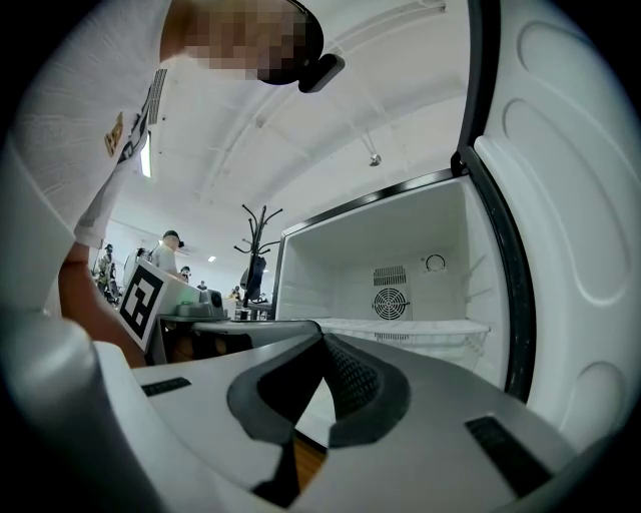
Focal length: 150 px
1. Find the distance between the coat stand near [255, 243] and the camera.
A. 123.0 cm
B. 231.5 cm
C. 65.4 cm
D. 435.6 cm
A. 123.0 cm
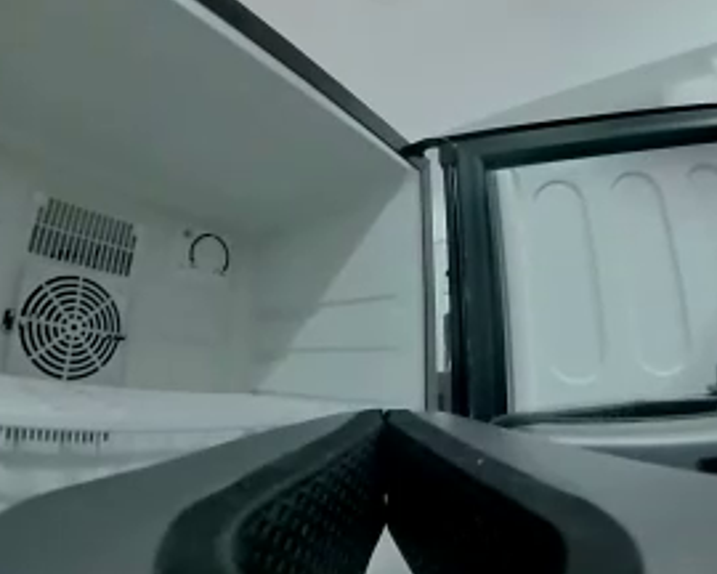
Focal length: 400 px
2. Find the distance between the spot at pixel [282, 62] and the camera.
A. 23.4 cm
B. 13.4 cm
A. 23.4 cm
